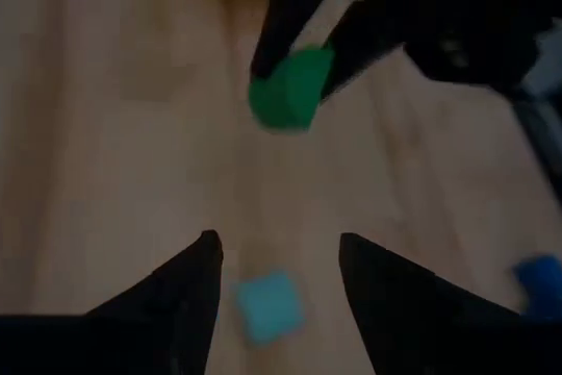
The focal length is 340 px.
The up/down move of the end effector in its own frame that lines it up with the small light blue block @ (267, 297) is 6.3 centimetres down.
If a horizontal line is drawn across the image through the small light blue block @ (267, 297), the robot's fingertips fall above it.
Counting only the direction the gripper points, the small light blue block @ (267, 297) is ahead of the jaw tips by 5.8 centimetres.
